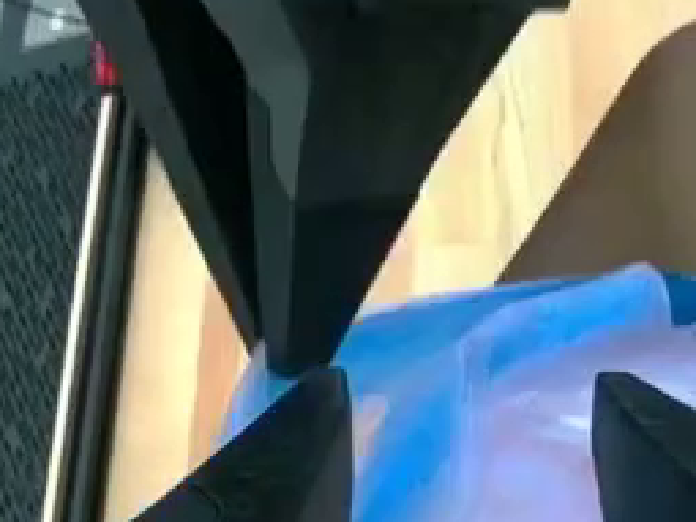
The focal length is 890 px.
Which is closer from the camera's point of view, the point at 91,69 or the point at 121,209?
the point at 121,209

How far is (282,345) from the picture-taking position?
0.489 feet

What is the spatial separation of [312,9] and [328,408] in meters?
0.06

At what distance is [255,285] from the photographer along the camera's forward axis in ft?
0.50

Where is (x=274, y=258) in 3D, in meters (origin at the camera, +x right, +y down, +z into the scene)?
(-0.012, 0.000, 0.144)

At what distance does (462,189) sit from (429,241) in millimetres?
34

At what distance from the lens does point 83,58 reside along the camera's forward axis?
917 millimetres

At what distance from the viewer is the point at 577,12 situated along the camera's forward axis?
492mm

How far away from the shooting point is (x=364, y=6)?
0.12 meters

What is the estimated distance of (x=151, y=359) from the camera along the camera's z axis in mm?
533

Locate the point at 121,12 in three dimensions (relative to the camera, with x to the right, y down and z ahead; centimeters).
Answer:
(-3.5, -3.9, 14.2)

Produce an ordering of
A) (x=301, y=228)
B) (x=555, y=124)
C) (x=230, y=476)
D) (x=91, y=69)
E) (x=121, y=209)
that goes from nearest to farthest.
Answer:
(x=230, y=476), (x=301, y=228), (x=555, y=124), (x=121, y=209), (x=91, y=69)

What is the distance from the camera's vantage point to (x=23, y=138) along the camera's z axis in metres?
0.92

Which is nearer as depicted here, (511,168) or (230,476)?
(230,476)

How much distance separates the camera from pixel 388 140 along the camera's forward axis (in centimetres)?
14.1

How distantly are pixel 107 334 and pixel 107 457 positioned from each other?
73 mm

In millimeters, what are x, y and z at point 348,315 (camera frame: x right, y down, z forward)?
(0, 9, 153)

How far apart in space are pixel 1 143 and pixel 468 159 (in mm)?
614

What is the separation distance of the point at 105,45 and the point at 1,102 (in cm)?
87.6

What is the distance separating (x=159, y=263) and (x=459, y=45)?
0.43 metres

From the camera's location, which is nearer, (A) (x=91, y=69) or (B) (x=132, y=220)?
(B) (x=132, y=220)

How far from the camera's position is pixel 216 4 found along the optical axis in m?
0.13

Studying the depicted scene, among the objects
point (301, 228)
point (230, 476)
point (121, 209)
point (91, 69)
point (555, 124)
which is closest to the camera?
point (230, 476)
